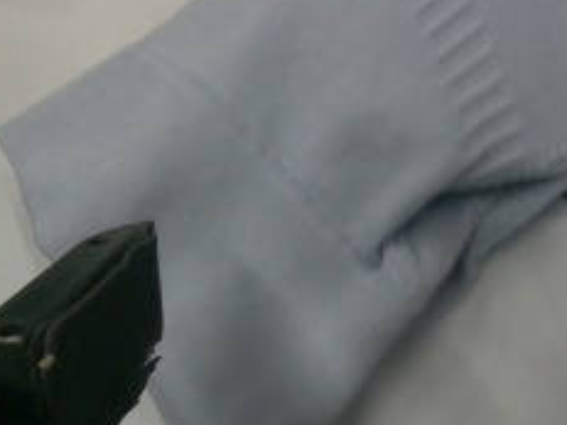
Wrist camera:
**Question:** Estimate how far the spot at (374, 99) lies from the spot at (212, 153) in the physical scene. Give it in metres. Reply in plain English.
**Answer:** The distance separating the spot at (212, 153) and the spot at (374, 99) is roughly 0.052 m.

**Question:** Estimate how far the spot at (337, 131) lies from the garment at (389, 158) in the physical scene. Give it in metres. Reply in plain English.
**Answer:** The distance separating the garment at (389, 158) and the spot at (337, 131) is roughly 0.018 m.

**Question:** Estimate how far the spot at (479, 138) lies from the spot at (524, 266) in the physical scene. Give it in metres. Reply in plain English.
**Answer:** The distance separating the spot at (524, 266) and the spot at (479, 138) is roughly 0.039 m.

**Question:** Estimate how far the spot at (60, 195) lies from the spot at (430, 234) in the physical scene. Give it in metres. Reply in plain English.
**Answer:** The distance separating the spot at (430, 234) and the spot at (60, 195) is roughly 0.113 m.

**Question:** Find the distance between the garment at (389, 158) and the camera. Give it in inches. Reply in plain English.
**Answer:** From the lens, the garment at (389, 158) is about 6.1 in away.

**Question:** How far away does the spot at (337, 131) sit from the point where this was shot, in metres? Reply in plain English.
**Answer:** In camera coordinates, the spot at (337, 131) has a depth of 0.163 m.

